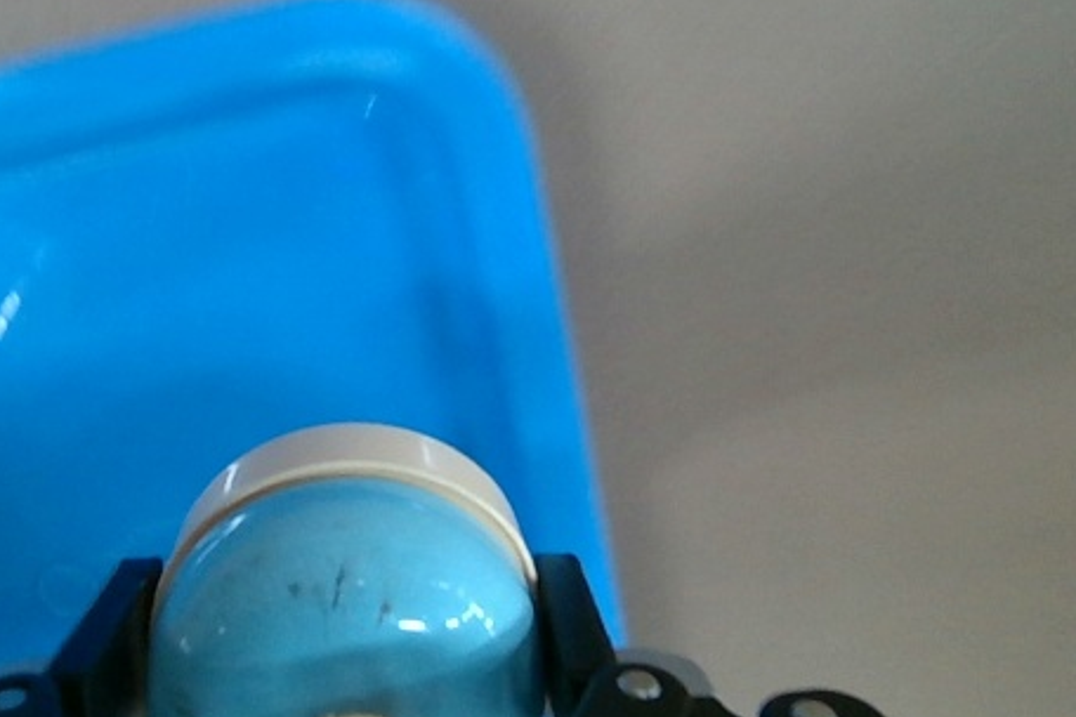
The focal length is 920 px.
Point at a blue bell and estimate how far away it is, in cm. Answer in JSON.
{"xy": [348, 637], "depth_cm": 12.0}
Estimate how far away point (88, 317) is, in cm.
21.1
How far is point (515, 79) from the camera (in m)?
0.198
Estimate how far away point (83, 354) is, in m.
0.214
